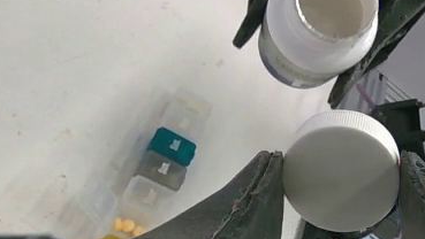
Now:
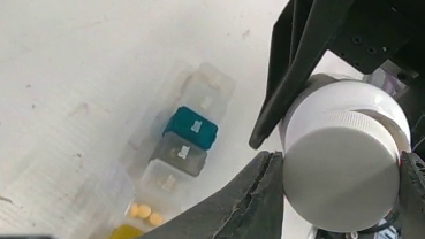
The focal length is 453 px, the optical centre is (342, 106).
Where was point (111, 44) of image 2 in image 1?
[91, 75]
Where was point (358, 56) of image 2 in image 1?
moved
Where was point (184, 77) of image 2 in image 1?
[163, 103]
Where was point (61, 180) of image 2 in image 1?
[47, 199]
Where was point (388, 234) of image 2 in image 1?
out of view
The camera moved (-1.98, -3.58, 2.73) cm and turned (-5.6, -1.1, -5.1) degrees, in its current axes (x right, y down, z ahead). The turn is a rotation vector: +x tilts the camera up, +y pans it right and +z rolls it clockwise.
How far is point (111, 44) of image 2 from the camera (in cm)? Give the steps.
In image 1: (91, 75)
Lens distortion: small
Without the rotation = (91, 75) rotated by (5.6, 1.1, 5.1) degrees = (105, 9)
Disparity in y = 9 − 44 = -35 px
Pixels from centre = 9 − 106 = -97 px
Depth = (focal length × move down − pixels from centre × move ahead) ÷ disparity = (453 × (-3.58) − (-97) × 2.73) ÷ (-35) = (-1621.74 − (-264.81)) ÷ (-35) = -1356.93 ÷ (-35) = 38.8 cm
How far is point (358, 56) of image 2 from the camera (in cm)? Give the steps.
In image 1: it moved, so can't triangulate
Depth by eye ≈ 24.8 cm
